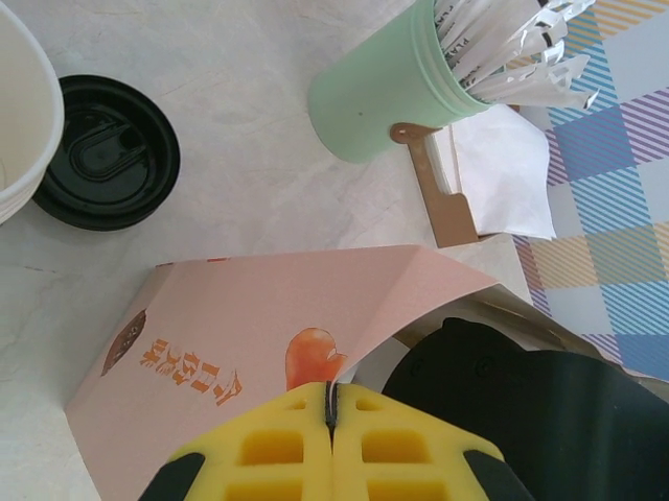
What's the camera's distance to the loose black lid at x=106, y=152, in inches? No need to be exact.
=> 10 in.
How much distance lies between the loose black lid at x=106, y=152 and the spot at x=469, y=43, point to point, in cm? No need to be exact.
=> 26 cm.
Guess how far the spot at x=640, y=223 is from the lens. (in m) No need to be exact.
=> 0.59 m.
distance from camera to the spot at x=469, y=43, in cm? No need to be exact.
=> 29 cm.
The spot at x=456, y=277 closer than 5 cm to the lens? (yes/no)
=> No.
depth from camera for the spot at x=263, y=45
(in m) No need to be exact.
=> 0.39 m.
